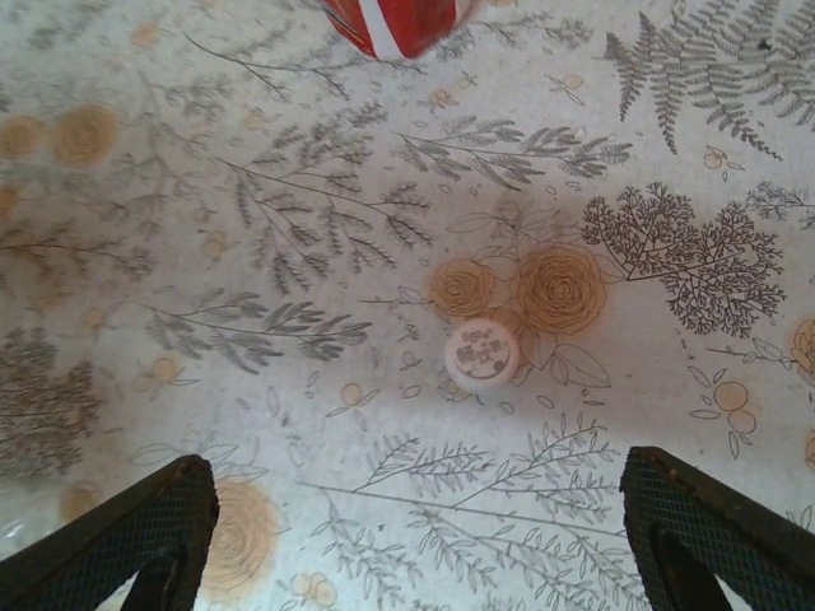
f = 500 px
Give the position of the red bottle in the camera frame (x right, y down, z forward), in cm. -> -0.9, -12.9, 22.2
